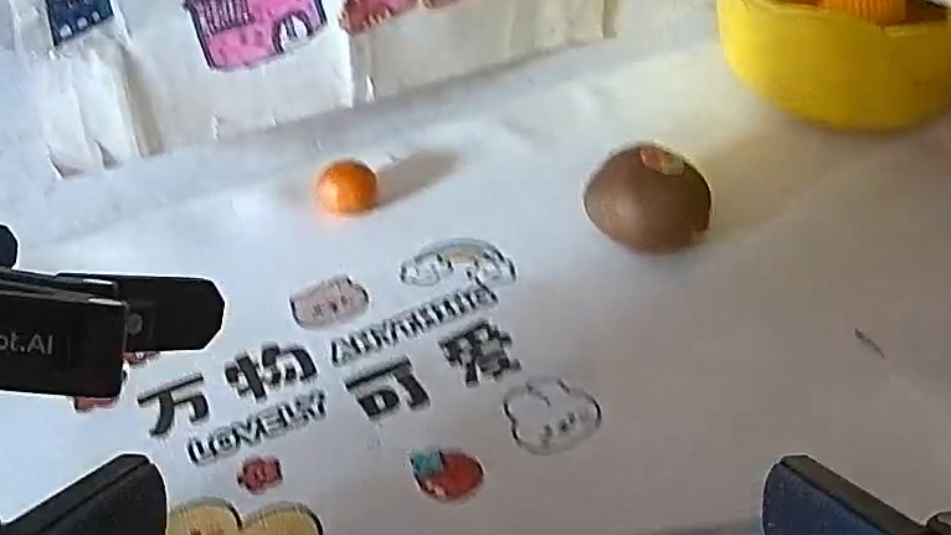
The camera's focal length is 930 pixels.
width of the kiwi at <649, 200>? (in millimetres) 61 millimetres.
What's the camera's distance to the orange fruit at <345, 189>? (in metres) 0.515 metres.
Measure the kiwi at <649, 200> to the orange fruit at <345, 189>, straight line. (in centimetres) 16.9 centimetres.
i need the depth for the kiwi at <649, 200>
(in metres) 0.455 metres.
